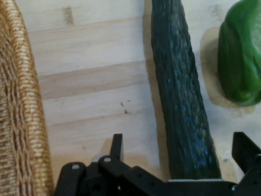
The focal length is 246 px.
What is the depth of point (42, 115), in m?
0.16
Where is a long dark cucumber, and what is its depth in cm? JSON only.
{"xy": [179, 89], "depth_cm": 20.0}
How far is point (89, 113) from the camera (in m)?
0.23
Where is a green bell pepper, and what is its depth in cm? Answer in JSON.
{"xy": [240, 61], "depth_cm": 19.0}
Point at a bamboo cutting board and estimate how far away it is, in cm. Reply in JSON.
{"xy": [94, 82], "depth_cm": 23.3}
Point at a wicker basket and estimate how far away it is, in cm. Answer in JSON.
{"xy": [16, 102], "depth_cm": 21.7}
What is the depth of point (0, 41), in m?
0.23
